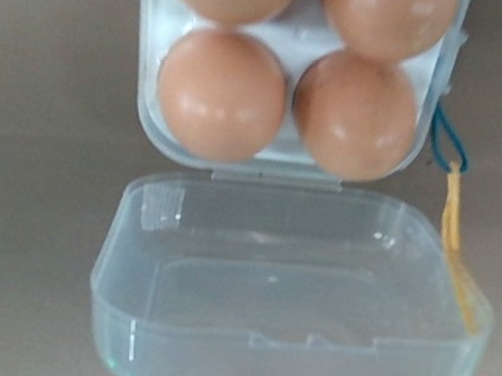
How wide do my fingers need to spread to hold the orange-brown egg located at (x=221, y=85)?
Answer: 4.0 cm
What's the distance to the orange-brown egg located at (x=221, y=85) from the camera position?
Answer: 18.6 cm
